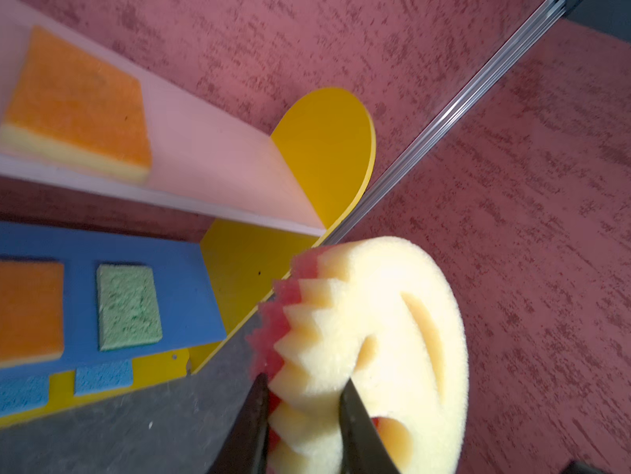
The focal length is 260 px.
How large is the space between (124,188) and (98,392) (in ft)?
1.306

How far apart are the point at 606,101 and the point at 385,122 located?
400 mm

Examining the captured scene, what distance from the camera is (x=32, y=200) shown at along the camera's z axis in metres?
0.392

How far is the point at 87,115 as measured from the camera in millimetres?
159

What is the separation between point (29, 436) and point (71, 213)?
0.304m

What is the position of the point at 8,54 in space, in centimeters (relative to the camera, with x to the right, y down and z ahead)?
(-21.3, -11.8, 17.3)

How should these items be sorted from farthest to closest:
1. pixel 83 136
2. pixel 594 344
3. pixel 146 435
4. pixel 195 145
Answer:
1. pixel 594 344
2. pixel 146 435
3. pixel 195 145
4. pixel 83 136

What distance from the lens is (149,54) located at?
33.0 cm

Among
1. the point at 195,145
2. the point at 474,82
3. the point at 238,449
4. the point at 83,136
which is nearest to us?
the point at 238,449

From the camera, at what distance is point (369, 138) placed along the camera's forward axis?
0.330 meters

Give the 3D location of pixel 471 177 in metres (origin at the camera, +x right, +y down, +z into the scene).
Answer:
(0.372, -0.134, 0.654)

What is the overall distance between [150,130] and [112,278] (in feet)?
0.818

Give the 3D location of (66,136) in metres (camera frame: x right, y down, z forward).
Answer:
(-0.140, -0.053, 0.141)

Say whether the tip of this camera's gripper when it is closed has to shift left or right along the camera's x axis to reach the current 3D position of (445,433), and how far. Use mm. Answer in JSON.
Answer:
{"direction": "right", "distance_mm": 60}

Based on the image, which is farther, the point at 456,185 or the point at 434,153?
the point at 434,153

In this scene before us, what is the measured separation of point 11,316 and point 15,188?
0.212 m

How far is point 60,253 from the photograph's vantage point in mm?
359

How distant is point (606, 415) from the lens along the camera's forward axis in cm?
47.6

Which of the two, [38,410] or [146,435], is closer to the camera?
[38,410]

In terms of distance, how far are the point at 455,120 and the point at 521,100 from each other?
129 mm

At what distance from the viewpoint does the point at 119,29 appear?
30.1 cm

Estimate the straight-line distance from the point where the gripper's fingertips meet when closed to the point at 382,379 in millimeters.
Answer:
28

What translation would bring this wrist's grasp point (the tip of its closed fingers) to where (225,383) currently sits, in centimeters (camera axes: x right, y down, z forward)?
(-18.8, 24.2, 46.5)

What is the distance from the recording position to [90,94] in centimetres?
17.3

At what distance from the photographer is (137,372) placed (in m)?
0.451

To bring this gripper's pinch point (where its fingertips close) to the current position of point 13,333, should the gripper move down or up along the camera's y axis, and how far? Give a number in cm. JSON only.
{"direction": "down", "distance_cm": 4.5}
